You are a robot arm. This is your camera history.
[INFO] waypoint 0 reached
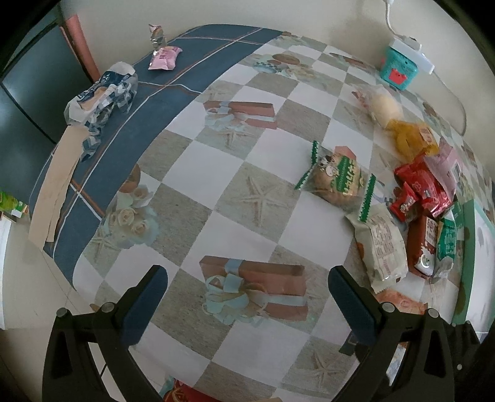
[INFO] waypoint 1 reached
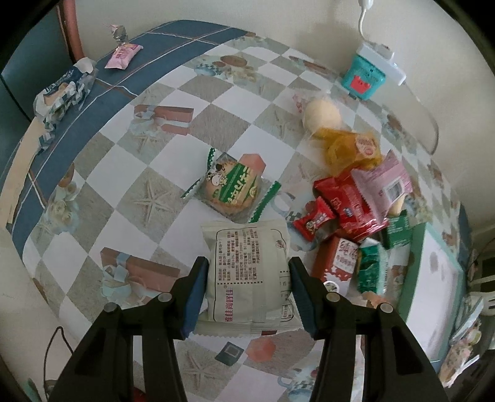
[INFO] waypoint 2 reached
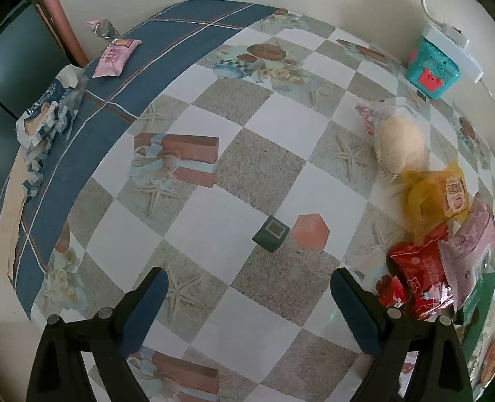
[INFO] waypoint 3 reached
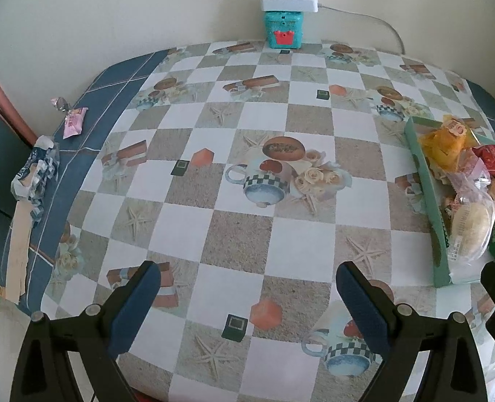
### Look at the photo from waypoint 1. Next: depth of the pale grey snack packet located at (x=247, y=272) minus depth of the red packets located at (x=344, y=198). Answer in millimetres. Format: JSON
{"estimate_mm": -82}

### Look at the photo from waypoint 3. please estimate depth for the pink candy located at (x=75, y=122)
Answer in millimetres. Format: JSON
{"estimate_mm": 354}

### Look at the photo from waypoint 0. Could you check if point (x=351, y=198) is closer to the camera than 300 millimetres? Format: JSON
{"estimate": true}

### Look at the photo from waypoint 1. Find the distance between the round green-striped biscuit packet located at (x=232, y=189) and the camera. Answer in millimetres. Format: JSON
{"estimate_mm": 175}

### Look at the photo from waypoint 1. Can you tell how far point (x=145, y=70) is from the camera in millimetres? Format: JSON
{"estimate_mm": 235}

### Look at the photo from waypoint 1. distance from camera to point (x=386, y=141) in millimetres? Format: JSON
{"estimate_mm": 282}

